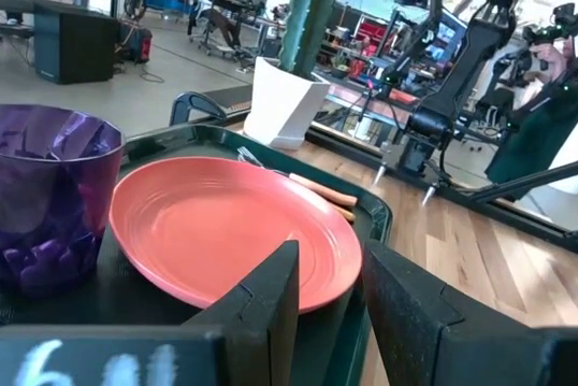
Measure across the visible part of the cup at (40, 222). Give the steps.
True span: about 13.4 cm
Opposite edges: (40, 105), (40, 296)
Apparent span = 296 - 105 = 191 px
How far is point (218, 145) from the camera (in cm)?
58.5
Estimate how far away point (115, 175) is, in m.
0.239
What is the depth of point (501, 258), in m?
0.548
